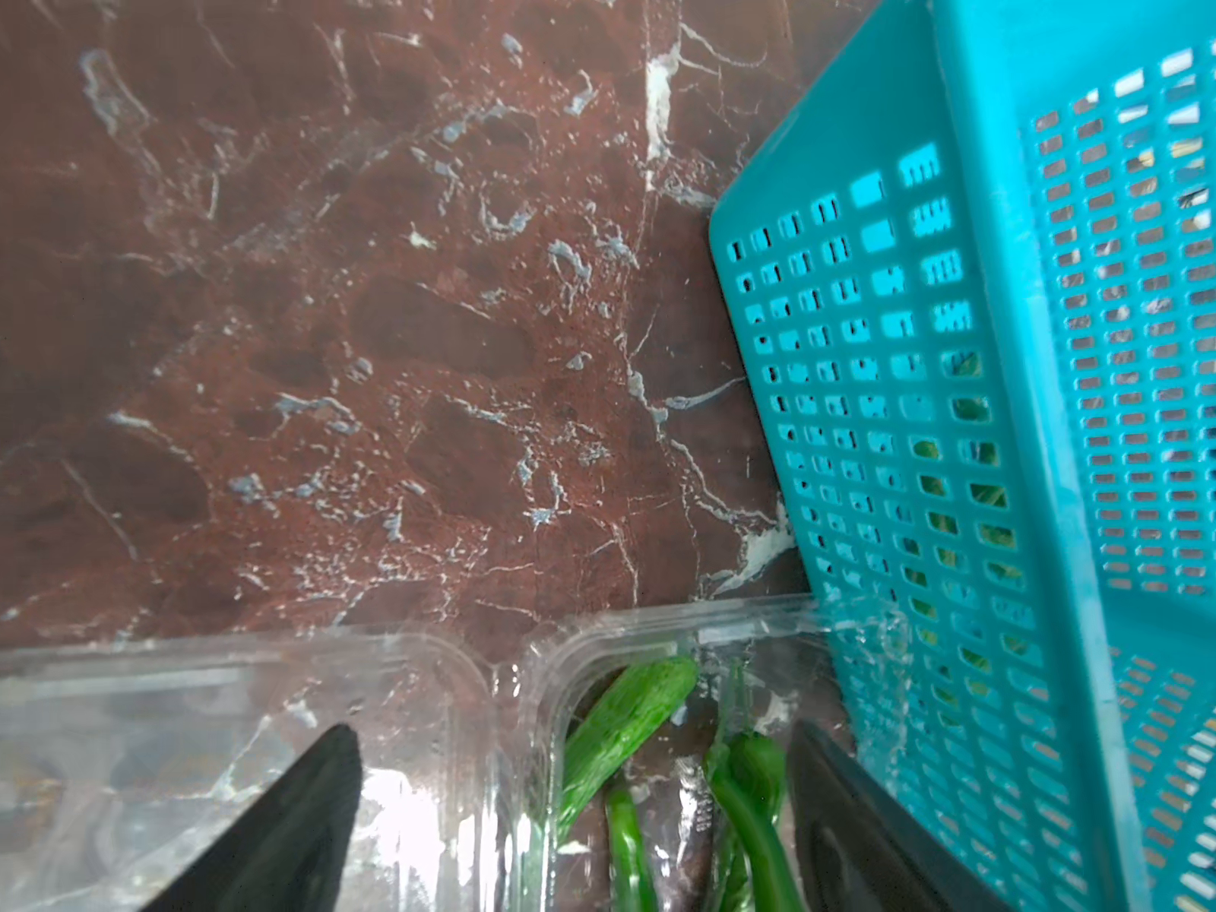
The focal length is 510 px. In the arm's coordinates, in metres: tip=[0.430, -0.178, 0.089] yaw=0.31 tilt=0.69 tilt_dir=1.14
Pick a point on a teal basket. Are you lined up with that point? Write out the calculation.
Teal basket: pixel (1005, 239)
Where the gripper would land if lowered straight down: (461, 636)
Offset right in the image ≈ 0.065 m
Offset up in the image ≈ 0.086 m
Image right, in the arm's axes = (cos(yaw), sin(yaw)) = (cos(0.31), sin(0.31)) = (0.952, 0.305)
Image up, in the arm's axes = (-sin(yaw), cos(yaw)) = (-0.305, 0.952)
Move = offset right · image right + offset up · image up = 0.065 · (0.952, 0.305) + 0.086 · (-0.305, 0.952) = (0.036, 0.102) m
New position = tip + move = (0.430, -0.178) + (0.036, 0.102) = (0.466, -0.076) m
Distance to move = √(0.036² + 0.102²) = 0.108 m
Lined up (within 0.02 m)? 0.108 ≥ 0.02, so no
